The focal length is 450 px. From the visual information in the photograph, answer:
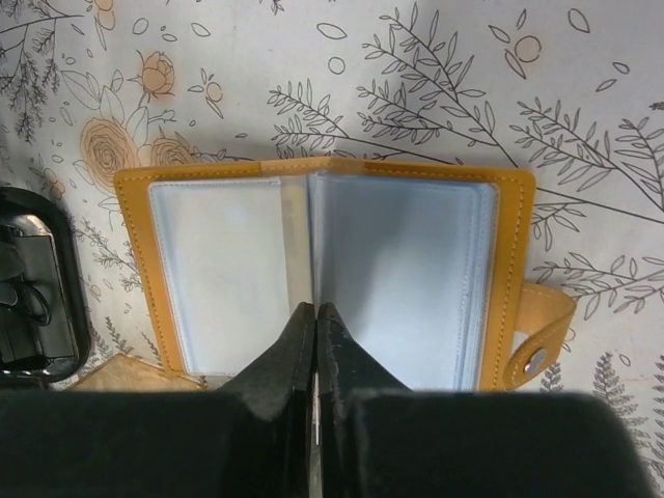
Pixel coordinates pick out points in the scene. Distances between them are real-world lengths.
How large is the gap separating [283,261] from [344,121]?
0.059 m

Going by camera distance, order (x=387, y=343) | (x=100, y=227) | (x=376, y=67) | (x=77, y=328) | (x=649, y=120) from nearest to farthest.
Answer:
1. (x=649, y=120)
2. (x=376, y=67)
3. (x=387, y=343)
4. (x=100, y=227)
5. (x=77, y=328)

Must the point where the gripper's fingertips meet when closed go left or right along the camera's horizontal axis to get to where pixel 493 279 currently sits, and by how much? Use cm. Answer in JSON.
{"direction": "right", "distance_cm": 6.2}

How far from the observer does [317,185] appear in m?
0.163

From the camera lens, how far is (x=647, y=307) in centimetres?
15.2

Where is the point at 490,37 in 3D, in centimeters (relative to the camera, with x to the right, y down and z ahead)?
(4.8, -6.5, 13.9)

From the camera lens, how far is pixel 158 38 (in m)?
0.184

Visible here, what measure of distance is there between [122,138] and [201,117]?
5.0 cm

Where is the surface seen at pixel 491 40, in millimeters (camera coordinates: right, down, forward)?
(49, -64, 139)

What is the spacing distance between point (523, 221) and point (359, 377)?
96 mm

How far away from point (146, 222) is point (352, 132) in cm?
9.0

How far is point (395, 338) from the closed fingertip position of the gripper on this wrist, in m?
0.045

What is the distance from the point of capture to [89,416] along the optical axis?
3.1 cm

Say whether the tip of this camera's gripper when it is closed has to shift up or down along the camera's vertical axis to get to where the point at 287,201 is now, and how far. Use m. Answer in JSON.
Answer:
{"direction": "up", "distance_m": 0.038}

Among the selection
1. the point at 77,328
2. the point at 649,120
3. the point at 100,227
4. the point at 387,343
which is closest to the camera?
the point at 649,120

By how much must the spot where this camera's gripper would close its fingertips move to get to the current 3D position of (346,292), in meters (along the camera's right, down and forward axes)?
(0.010, -0.003, 0.026)

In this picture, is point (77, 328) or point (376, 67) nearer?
point (376, 67)

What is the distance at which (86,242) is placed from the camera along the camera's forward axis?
0.256 m

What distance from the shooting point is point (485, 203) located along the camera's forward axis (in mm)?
150

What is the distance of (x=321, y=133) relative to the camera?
0.173 m

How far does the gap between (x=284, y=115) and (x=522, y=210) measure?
94 millimetres

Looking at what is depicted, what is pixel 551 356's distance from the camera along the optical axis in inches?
6.67

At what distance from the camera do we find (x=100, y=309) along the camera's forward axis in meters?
0.278

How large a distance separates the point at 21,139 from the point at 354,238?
205mm

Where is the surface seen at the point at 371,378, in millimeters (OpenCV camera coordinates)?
(7, 24, 82)

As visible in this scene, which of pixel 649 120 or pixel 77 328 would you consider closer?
pixel 649 120
